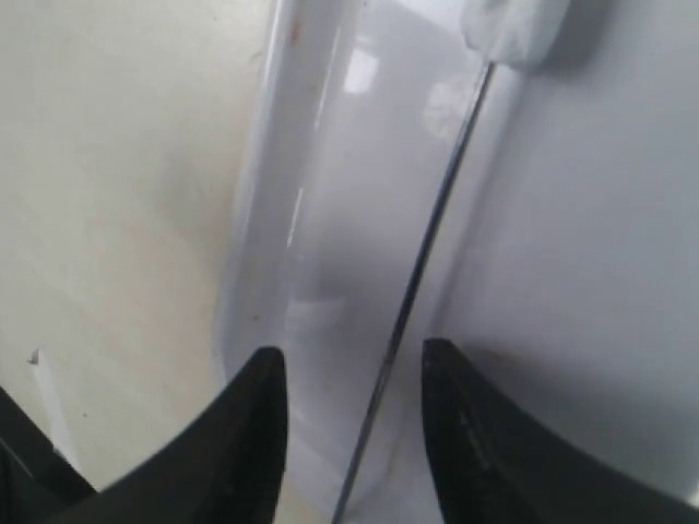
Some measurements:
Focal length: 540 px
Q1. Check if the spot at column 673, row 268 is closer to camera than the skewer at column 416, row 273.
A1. yes

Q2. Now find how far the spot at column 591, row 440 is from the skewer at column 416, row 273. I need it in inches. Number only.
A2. 2.0

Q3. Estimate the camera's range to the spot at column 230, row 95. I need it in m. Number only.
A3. 0.159

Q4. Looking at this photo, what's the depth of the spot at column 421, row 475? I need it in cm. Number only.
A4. 14.6

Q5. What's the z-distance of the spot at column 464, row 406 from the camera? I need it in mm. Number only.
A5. 86

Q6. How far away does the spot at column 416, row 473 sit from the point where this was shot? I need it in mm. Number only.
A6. 147

